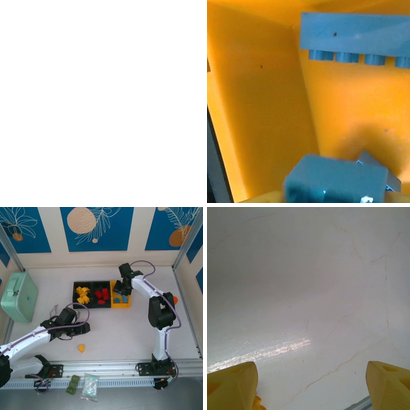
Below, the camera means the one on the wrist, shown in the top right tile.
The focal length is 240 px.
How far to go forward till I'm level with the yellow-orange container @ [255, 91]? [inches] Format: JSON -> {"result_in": 1.6}
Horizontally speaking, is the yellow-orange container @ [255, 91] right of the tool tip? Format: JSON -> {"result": false}
